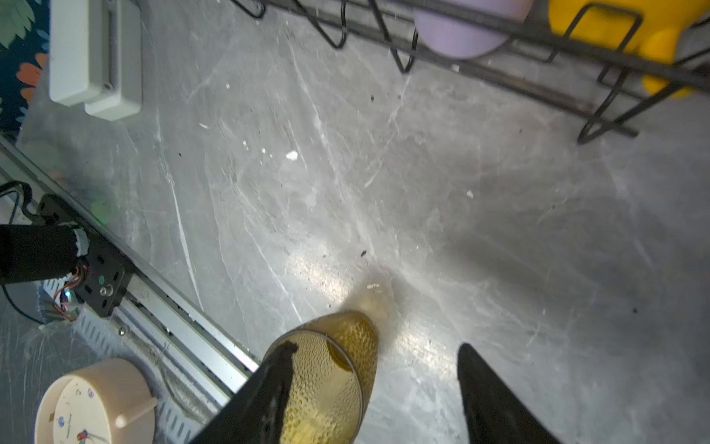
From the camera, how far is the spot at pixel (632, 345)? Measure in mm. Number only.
175

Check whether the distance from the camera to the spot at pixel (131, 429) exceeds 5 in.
yep

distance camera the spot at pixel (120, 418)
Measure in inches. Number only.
10

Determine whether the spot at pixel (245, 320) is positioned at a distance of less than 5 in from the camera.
nope

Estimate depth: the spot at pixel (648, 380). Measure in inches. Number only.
7

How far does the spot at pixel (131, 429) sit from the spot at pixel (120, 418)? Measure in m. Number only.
0.02

